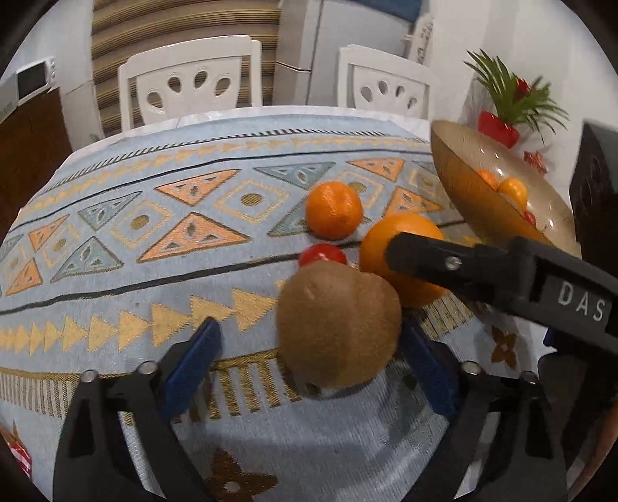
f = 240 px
Question: Suppose the lens faces south horizontally: is the bowl at (460, 148) more to the east or west of the image centre?
Answer: west

Question: To move the bowl at (460, 148) toward the middle of the image, do I slide it right or left?
Answer: left

Question: Would the kiwi at (338, 314) have a bigger row number than the tangerine at (333, 213) in an image array where row 0 is the top?
Answer: yes

Question: Is the claim 'the tangerine at (333, 213) is nearer the camera than the kiwi at (338, 314)' false?
Answer: yes

